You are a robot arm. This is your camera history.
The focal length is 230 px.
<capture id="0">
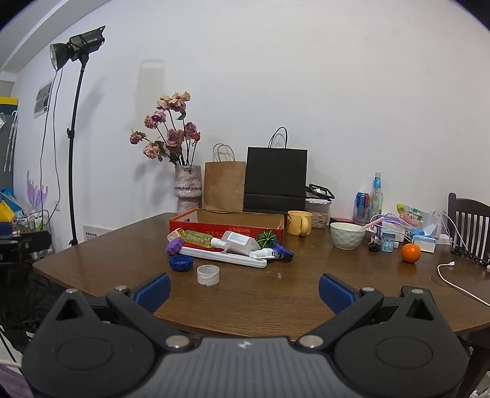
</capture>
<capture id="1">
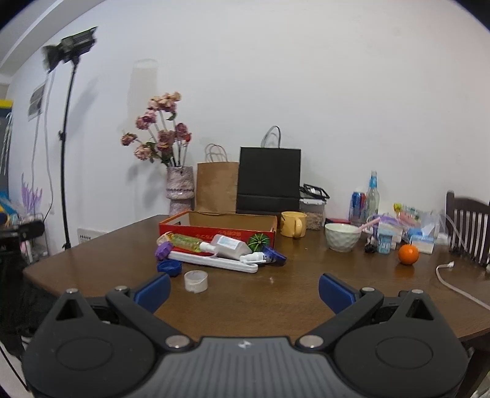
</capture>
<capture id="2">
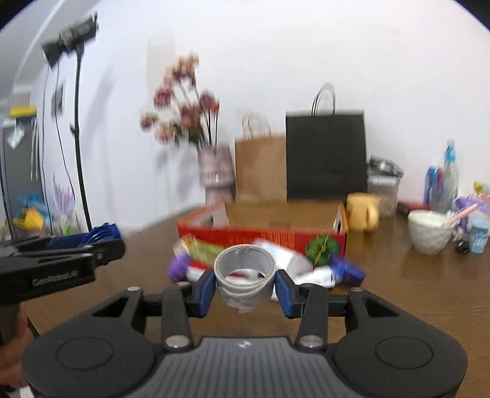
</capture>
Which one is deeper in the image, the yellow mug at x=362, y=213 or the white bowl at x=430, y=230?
the yellow mug

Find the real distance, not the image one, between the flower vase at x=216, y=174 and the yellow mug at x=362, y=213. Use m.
around 0.507 m

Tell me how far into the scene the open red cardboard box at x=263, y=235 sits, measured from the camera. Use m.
around 0.394 m

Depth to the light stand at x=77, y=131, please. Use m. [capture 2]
around 0.761 m

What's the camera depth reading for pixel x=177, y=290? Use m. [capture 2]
around 0.090 m

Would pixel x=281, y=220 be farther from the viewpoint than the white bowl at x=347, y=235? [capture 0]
yes

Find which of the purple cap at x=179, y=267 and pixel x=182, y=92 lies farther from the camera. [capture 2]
pixel x=182, y=92

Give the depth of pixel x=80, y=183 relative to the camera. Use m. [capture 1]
around 1.231 m

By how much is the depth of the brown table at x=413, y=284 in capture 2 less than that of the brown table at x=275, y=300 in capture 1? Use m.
0.103 m

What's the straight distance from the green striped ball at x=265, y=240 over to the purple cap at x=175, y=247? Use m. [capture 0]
around 0.238 m

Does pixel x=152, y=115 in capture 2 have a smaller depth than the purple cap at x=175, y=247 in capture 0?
no

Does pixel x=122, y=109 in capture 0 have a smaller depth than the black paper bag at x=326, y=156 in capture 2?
no

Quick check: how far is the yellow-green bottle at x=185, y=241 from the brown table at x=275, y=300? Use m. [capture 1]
around 0.263 m

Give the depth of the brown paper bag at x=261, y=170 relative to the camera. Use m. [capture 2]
around 0.781 m

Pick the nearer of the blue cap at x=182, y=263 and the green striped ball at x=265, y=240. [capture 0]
the blue cap

